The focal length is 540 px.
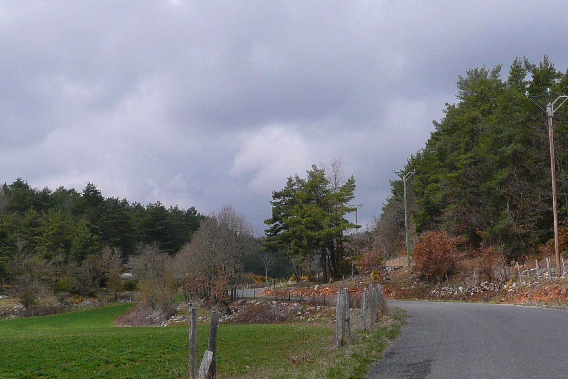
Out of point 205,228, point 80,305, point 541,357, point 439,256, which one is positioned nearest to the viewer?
point 541,357

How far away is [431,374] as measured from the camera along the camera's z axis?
10147mm

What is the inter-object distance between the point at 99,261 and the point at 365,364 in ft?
224

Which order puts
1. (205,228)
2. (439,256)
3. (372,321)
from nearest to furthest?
(372,321), (439,256), (205,228)

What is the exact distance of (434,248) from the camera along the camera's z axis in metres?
45.2

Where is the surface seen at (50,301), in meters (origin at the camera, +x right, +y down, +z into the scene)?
(-27.60, 13.24, 62.61)

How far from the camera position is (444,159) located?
64562 millimetres

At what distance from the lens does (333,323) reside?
28.9 m

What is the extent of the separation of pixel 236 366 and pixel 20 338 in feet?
61.9

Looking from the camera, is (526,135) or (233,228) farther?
(233,228)

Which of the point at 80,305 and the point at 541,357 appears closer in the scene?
the point at 541,357

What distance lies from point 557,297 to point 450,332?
44.4 ft

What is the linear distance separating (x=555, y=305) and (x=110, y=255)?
205 feet

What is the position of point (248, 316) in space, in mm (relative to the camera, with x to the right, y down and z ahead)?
(-2881, 10089, 42697)

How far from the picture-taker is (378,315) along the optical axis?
72.7 ft

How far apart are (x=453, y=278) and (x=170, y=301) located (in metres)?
27.9

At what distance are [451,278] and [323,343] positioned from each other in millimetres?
30206

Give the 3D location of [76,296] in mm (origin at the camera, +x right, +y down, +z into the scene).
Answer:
(-27141, 13965, 69479)

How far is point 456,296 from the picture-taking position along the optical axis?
40.6 m

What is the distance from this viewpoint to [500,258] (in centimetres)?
4112

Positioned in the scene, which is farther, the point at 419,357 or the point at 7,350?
the point at 7,350

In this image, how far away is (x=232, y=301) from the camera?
51120 millimetres

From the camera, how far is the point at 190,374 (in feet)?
30.6
